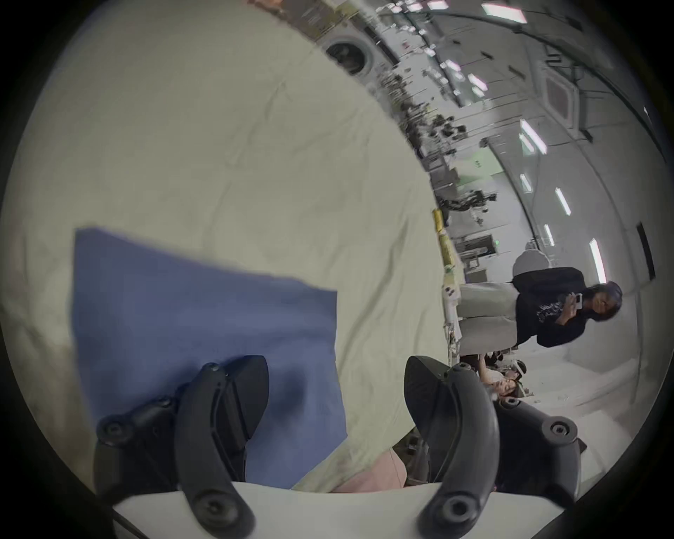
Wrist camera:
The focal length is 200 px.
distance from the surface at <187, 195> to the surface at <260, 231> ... 2.8 inches
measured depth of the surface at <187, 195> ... 4.7 inches
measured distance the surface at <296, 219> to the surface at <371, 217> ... 6.6 inches
